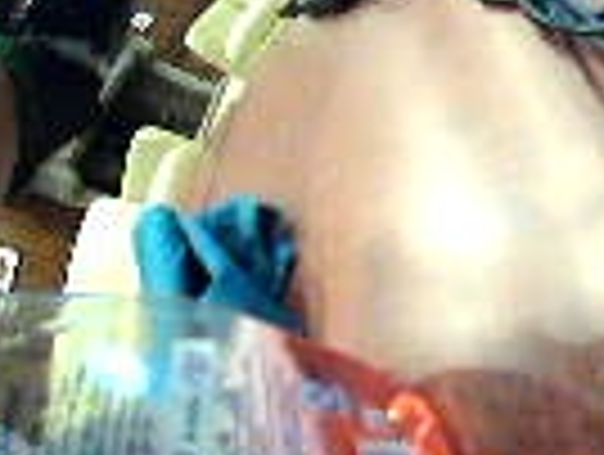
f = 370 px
Input: Identify the one closer to the camera: the spot at [394, 272] or the spot at [583, 137]. Return JSON.
Output: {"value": "spot at [583, 137]"}
Input: camera to the spot at [565, 403] distance pls
[cm] Return JSON.
Output: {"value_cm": 7.3}
Input: Is the spot at [556, 398] nearer to the camera than the spot at [367, 78], or the other way round? Return JSON.
Output: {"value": "spot at [556, 398]"}
Input: What is the distance between the camera and the spot at [570, 268]? [cm] Return JSON.
Output: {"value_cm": 8.9}
Input: Measure the spot at [583, 137] to the spot at [565, 403], straight line. [cm] Return JSON.
Output: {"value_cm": 8.9}
Input: Determine whether the spot at [493, 227] is located at a distance greater than 30cm from the camera. Return JSON.
Output: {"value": false}
